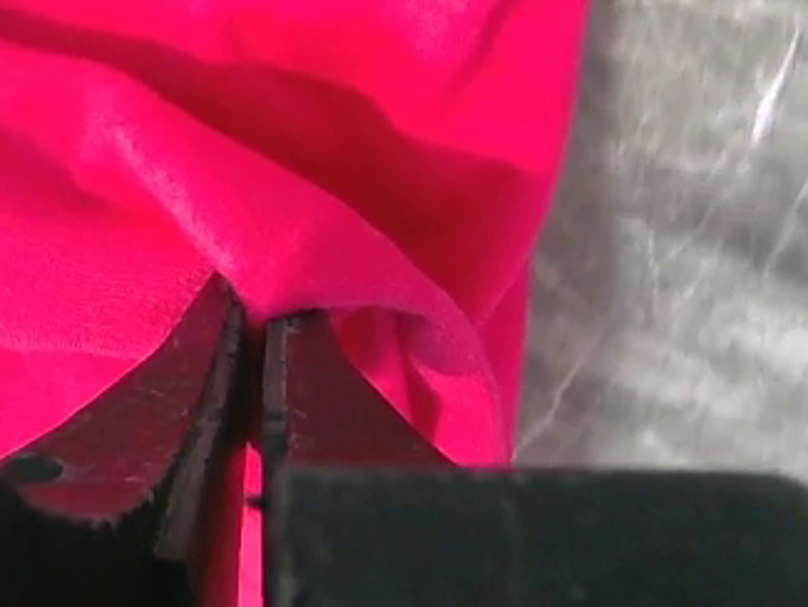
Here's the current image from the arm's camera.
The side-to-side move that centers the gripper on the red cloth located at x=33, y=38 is 4.9 cm left.
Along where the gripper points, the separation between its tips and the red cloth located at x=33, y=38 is 6.6 cm.
